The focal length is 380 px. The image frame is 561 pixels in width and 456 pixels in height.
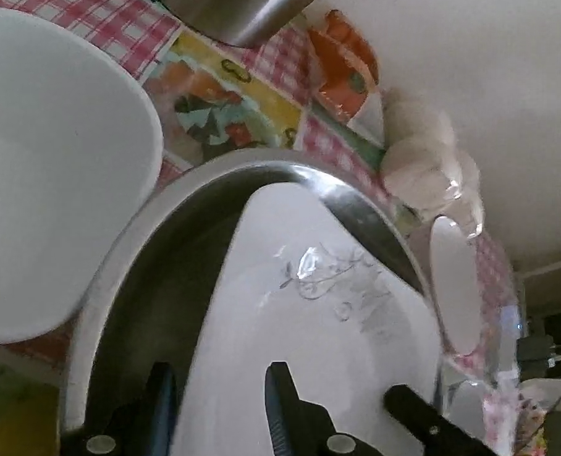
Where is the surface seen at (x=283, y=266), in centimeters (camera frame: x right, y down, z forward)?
(0.2, 1.7, 16.6)

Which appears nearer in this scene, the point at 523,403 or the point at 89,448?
the point at 89,448

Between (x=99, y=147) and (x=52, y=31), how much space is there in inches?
1.97

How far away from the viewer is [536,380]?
57.8 centimetres

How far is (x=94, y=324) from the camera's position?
0.284ft

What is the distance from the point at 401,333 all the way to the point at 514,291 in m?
0.640

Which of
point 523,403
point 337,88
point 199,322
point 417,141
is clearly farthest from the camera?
point 523,403

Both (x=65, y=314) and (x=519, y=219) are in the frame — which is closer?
(x=65, y=314)

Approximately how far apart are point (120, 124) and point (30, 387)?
108 mm

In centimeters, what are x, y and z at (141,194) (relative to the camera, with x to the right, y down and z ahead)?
(-4.3, -1.1, 11.3)

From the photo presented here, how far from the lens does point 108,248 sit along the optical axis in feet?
0.331

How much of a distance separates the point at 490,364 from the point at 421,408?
378 mm

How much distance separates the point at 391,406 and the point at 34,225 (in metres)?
0.204

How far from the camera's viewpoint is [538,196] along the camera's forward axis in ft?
1.910

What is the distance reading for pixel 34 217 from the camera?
137 millimetres

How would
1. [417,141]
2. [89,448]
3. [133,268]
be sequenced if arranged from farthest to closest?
[417,141] → [133,268] → [89,448]

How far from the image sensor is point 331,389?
0.186m

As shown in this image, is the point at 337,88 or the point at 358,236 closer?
the point at 358,236

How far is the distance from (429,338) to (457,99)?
0.397m

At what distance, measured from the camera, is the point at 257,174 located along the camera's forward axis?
0.152m

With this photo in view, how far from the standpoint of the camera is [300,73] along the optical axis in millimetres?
330

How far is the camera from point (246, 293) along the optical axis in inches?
5.96

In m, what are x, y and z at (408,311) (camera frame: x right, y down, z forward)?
(0.077, 0.046, 0.212)
